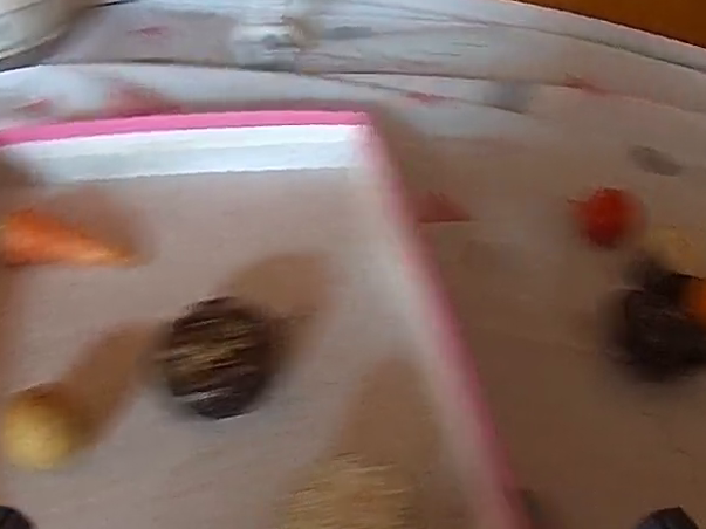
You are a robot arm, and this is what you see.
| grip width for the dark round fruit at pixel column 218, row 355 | 1.5 in |
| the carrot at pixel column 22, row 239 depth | 10.8 in |
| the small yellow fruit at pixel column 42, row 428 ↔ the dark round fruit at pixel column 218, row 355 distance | 2.4 in |
